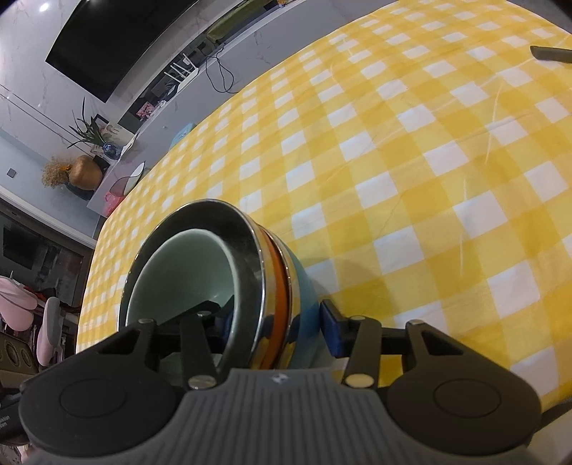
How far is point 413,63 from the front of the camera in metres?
0.23

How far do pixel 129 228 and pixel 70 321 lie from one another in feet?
5.37

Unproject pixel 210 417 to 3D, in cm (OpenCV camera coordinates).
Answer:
(-1.5, 3.6, 4.6)

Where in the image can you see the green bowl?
[182, 272]

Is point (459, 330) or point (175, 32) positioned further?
point (175, 32)

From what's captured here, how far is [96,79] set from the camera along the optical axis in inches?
50.54

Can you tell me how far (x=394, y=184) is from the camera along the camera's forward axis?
0.639 ft

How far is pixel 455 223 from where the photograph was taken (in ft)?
0.50

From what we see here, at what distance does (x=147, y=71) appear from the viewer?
4.695ft

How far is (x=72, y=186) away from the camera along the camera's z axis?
6.445 ft

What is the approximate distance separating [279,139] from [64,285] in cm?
299.6

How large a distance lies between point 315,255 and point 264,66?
156.5 centimetres

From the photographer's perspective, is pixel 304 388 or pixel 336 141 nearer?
pixel 304 388

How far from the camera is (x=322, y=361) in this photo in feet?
0.50

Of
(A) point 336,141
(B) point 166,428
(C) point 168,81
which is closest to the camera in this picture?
(B) point 166,428

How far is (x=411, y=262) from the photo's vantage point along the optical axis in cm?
16.3

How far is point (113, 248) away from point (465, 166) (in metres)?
0.69

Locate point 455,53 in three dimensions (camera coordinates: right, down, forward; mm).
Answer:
(197, -215, 198)
